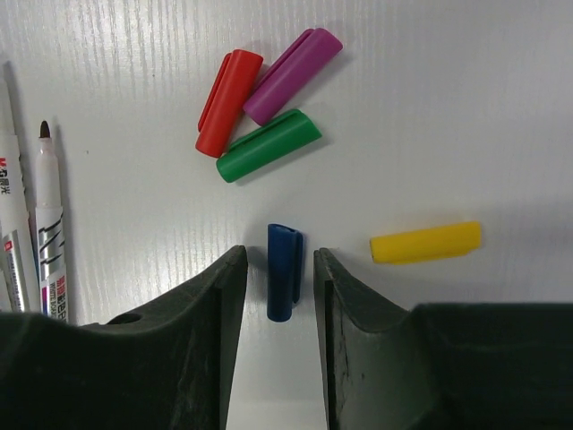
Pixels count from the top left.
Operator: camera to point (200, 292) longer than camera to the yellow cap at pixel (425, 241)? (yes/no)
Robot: no
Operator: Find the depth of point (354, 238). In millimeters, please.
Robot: 148 mm
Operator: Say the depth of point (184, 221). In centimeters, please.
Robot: 15.1 cm
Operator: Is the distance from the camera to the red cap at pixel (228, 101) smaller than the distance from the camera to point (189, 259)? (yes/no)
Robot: yes
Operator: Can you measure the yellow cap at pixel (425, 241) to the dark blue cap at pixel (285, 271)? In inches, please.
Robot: 2.3 in
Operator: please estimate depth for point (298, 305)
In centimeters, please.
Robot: 15.6 cm
